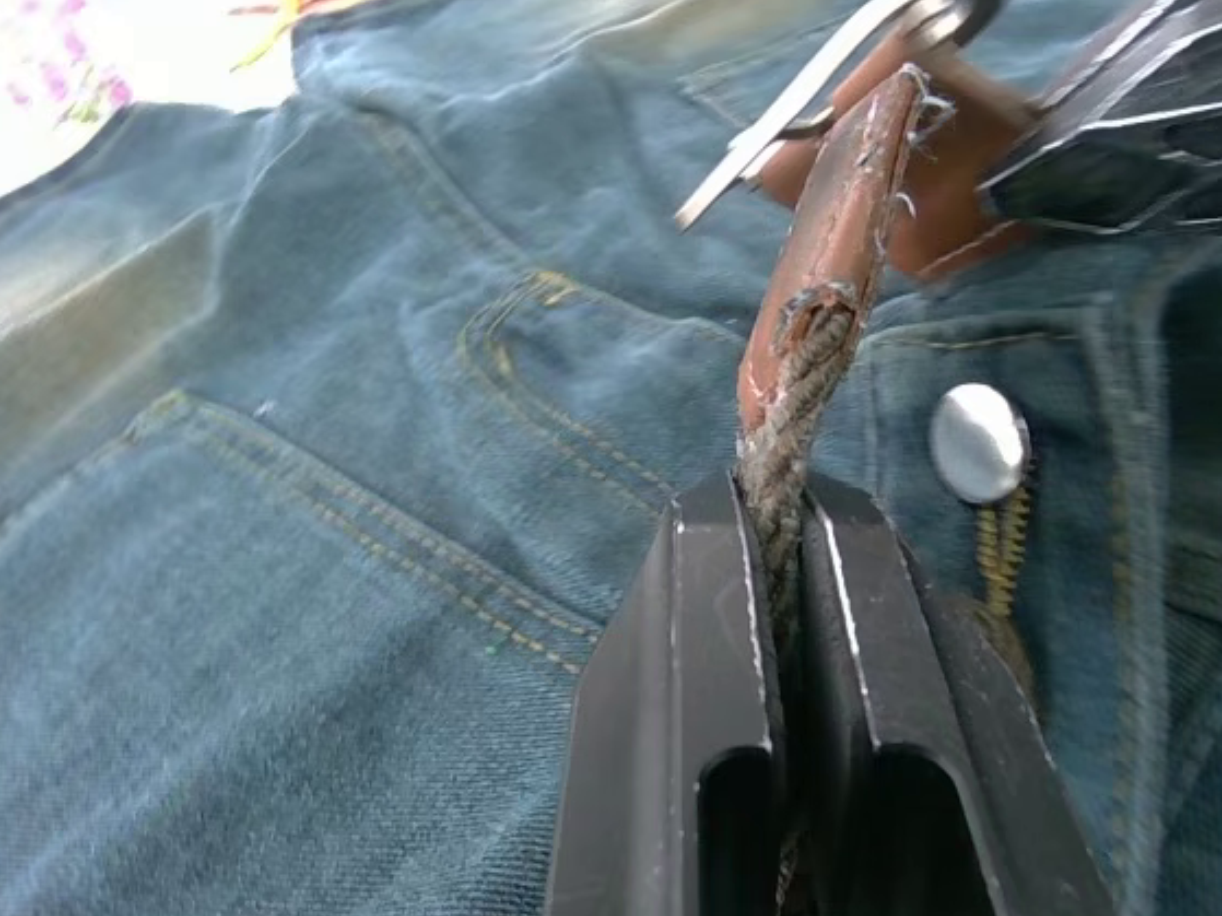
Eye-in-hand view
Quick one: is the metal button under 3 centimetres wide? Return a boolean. True
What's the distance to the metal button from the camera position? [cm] 13.3 centimetres
